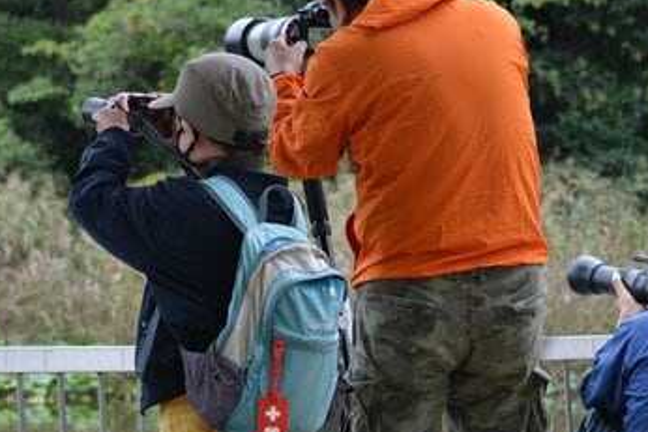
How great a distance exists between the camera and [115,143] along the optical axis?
910cm

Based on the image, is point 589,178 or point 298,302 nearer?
point 298,302

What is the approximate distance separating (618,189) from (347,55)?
144 ft

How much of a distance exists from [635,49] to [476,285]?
53.9m

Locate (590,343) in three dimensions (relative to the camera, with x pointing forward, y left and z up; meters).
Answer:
(14.54, -0.95, -0.45)

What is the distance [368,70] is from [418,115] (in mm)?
154

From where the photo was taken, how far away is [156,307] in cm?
908

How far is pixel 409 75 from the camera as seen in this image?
9243 mm

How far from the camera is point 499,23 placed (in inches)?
376

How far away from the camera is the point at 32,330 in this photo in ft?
154

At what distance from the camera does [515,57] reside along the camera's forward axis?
9.59 metres

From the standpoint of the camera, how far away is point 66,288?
46.4 meters

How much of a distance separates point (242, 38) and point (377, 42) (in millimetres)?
884

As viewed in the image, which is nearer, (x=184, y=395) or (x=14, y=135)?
(x=184, y=395)

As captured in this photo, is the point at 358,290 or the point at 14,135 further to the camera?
the point at 14,135

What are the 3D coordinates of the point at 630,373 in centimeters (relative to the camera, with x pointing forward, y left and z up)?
(1320, -99, -51)

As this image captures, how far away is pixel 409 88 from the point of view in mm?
9258

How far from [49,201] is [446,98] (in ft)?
139

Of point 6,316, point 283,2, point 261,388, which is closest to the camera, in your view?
point 261,388

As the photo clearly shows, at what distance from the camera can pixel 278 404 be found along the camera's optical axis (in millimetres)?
8732

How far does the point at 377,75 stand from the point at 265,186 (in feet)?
1.39

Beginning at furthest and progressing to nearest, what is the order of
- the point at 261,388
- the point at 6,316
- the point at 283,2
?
the point at 283,2
the point at 6,316
the point at 261,388

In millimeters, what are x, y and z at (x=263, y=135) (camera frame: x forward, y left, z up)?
(9102, 136, 180)
